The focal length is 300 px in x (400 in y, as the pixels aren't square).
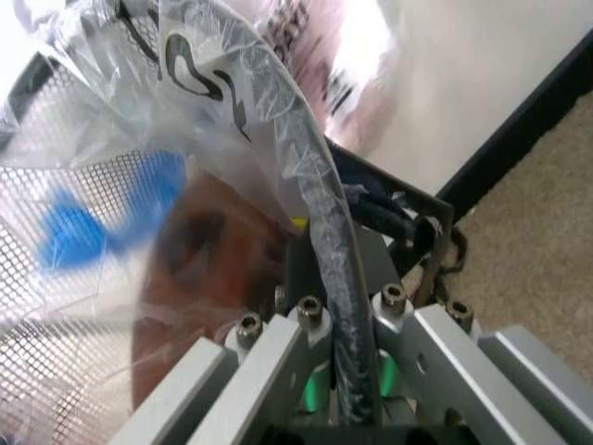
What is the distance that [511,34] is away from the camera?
333 millimetres

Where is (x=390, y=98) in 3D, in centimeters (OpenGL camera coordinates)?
(9.6, 9.2, -29.5)

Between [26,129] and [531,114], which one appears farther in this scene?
[531,114]

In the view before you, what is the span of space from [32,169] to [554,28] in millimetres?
480

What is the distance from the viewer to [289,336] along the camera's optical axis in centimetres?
7.6

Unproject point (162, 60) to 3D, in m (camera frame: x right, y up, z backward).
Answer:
(-0.051, 0.048, -0.118)

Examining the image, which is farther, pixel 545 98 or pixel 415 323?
pixel 545 98

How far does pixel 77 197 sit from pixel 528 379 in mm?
215

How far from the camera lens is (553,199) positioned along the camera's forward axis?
0.339m

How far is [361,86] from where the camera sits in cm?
29.3

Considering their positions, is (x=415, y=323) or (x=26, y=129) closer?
(x=415, y=323)

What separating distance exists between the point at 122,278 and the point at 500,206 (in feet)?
1.407

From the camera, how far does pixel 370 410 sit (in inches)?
3.49

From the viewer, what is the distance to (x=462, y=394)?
65mm

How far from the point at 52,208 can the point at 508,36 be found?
0.439m

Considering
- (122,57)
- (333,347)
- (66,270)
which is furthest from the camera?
(66,270)

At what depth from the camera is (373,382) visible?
0.293ft

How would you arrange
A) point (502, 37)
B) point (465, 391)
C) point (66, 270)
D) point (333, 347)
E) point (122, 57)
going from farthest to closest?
point (502, 37) → point (66, 270) → point (122, 57) → point (333, 347) → point (465, 391)

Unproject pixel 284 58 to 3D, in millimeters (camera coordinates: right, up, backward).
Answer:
(-8, 128, -312)

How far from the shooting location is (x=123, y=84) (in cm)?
13.1

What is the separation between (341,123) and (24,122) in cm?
26.2

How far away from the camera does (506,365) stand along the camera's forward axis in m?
0.071

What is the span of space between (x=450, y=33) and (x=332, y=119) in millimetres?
153
